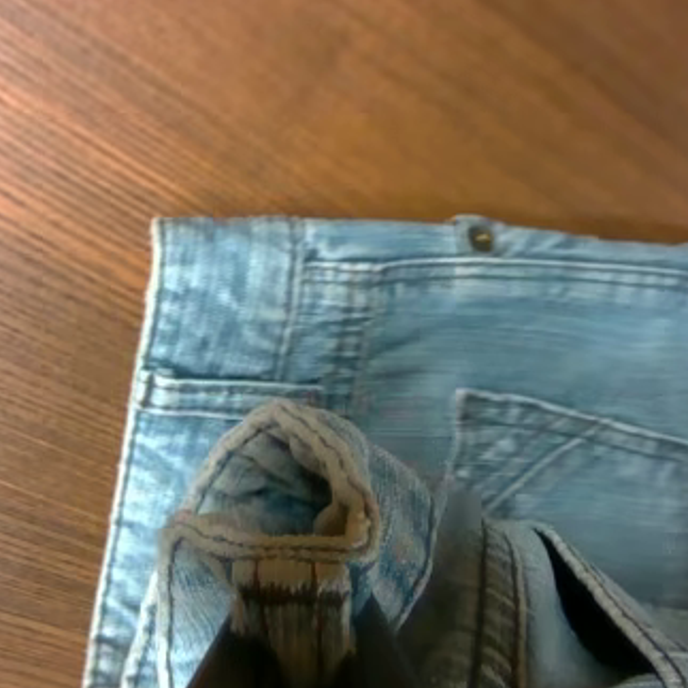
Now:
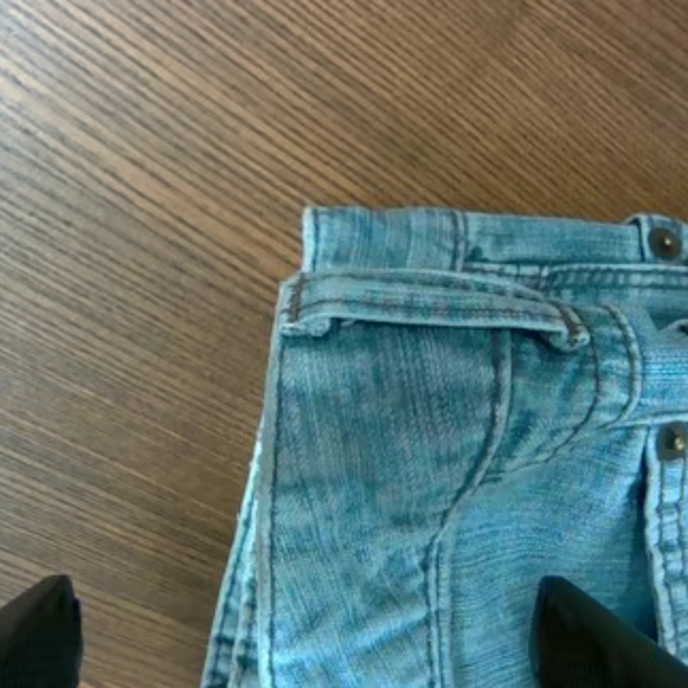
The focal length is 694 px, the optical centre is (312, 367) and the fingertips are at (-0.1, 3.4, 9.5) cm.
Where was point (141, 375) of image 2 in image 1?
[5, 386]
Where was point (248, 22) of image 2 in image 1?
[90, 53]
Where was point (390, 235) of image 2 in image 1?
[232, 239]
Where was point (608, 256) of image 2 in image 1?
[431, 252]
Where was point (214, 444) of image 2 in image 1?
[82, 449]
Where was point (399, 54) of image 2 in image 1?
[233, 80]
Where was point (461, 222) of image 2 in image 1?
[298, 227]
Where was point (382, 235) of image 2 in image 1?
[224, 239]
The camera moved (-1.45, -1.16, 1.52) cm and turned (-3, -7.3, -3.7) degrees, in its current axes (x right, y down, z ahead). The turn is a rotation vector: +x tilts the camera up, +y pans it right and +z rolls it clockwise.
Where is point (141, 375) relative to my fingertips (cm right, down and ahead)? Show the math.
Same point in image 1: (5, 386)
Lens distortion: small
Without the rotation = (5, 386) rotated by (3, 7.3, 3.7) degrees = (106, 333)
Disparity in y = 333 - 375 = -42 px
Pixels from centre = 333 - 367 = -34 px
Depth = (focal length * move down - pixels from centre * move ahead) / disparity = (694 * (-1.16) - (-34) * 1.52) / (-42) = (-805.04 - (-51.68)) / (-42) = -753.36 / (-42) = 17.9 cm
Right of the camera = (x - centre x) * depth / focal length = (141 - 312) * 17.9 / 694 = -4.4 cm
Down from the camera = (y - centre y) * depth / focal length = (375 - 367) * 17.9 / 694 = 0.2 cm
From the fingertips = (right, down, depth) - fingertips = (-4.4, 0.2, 17.9) - (-0.1, 3.4, 9.5) = (-4.3, -3.2, 8.4) cm
If I closed now, would that point be between the fingertips? no
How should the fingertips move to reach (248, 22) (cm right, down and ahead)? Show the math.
Same point in image 1: (90, 53)
Lens distortion: small
Without the rotation = (90, 53) rotated by (3, 7.3, 3.7) degrees = (201, 8)
Disparity in x = 201 - 248 = -47 px
Pixels from centre = 201 - 312 = -111 px
Depth = (focal length * move right - pixels from centre * move ahead) / disparity = (694 * (-1.45) - (-111) * 1.52) / (-47) = (-1006.3 - (-168.72)) / (-47) = -837.58 / (-47) = 17.8 cm
Right of the camera = (x - centre x) * depth / focal length = (248 - 312) * 17.8 / 694 = -1.6 cm
Down from the camera = (y - centre y) * depth / focal length = (22 - 367) * 17.8 / 694 = -8.8 cm
From the fingertips = (right, down, depth) - fingertips = (-1.6, -8.8, 17.8) - (-0.1, 3.4, 9.5) = (-1.5, -12.2, 8.3) cm
If I closed now, would that point be between the fingertips? no
